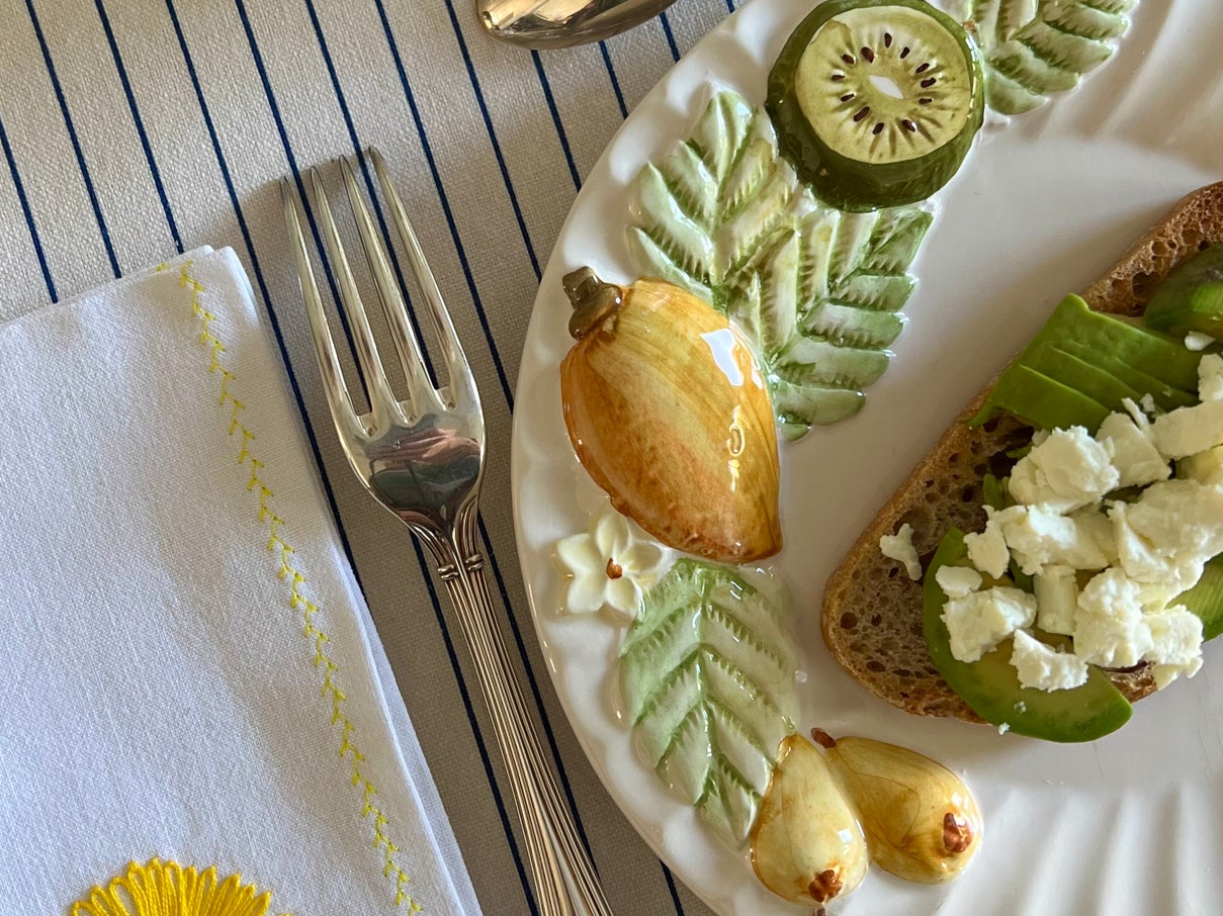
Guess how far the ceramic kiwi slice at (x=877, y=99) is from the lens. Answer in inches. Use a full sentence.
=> The ceramic kiwi slice at (x=877, y=99) sits 13.9 inches from the camera.
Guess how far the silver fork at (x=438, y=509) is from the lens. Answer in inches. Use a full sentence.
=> The silver fork at (x=438, y=509) sits 14.3 inches from the camera.
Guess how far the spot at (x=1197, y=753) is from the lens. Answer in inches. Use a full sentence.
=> The spot at (x=1197, y=753) sits 14.1 inches from the camera.
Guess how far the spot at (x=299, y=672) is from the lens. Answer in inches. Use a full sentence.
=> The spot at (x=299, y=672) sits 14.2 inches from the camera.
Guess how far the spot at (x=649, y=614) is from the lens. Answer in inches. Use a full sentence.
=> The spot at (x=649, y=614) sits 13.9 inches from the camera.
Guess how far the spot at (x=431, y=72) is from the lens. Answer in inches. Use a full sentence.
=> The spot at (x=431, y=72) sits 15.0 inches from the camera.
